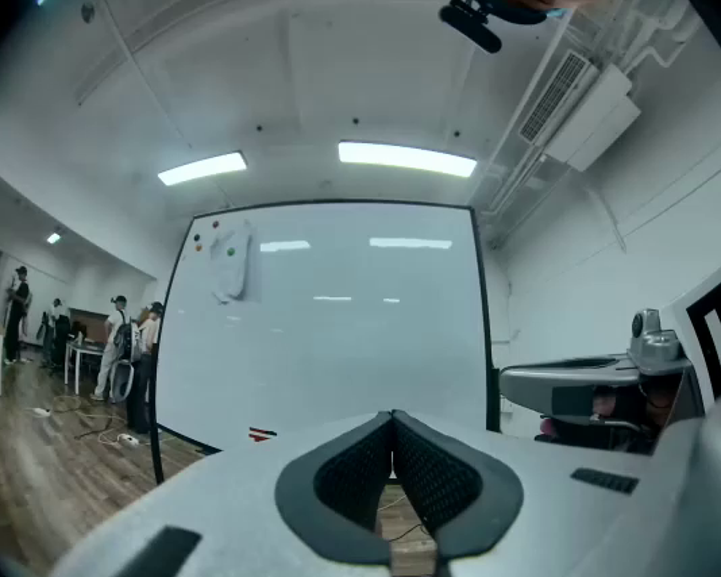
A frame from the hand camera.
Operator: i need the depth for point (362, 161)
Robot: 170.4 centimetres
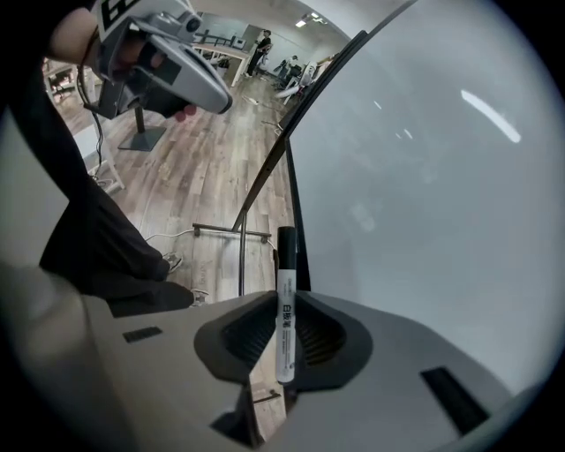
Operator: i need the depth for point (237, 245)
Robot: 96.9 centimetres
